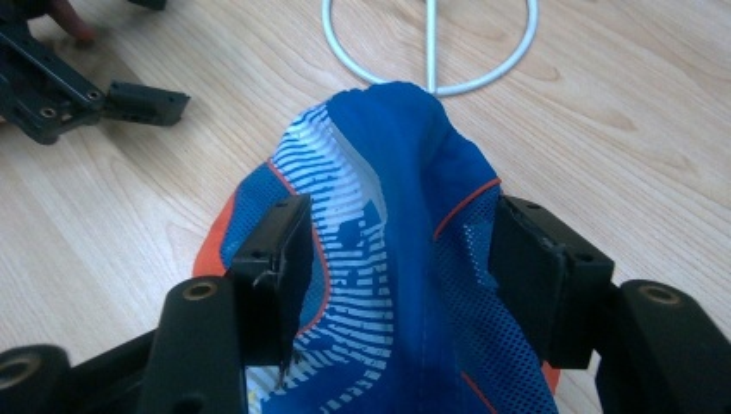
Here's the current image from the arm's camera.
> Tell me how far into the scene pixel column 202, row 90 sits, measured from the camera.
Its depth is about 0.236 meters.
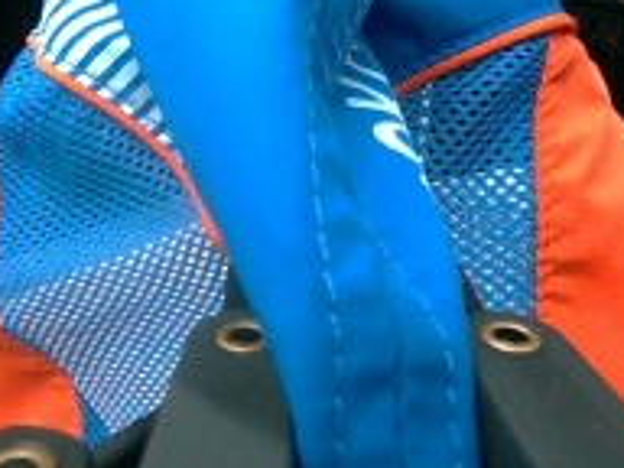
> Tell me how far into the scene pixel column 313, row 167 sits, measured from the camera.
Its depth is about 0.073 meters.
